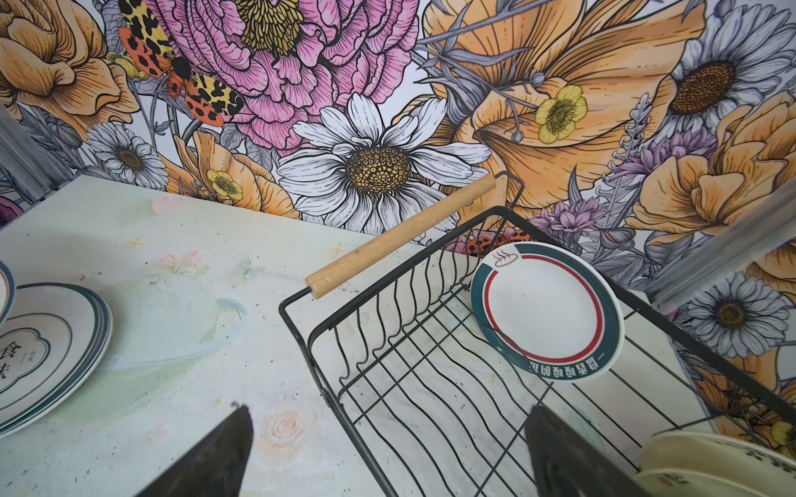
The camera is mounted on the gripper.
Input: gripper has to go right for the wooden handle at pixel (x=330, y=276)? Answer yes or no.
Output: no
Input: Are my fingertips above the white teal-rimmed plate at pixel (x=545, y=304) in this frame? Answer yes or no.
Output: no
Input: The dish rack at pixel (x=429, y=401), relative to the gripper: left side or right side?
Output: right
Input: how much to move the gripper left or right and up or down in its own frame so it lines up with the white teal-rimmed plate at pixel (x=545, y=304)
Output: right 19.9 cm, then down 11.3 cm
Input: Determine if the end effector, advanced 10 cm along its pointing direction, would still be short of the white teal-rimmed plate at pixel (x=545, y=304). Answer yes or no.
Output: yes
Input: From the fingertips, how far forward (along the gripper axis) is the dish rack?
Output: roughly 18.5 cm
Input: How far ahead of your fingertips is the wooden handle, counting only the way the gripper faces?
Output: roughly 13.1 cm
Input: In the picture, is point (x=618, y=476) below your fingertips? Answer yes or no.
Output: yes
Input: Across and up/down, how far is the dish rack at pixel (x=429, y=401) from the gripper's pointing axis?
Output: right 5.4 cm, then down 22.3 cm
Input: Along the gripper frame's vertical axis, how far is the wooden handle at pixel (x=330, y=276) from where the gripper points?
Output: down 2.1 cm
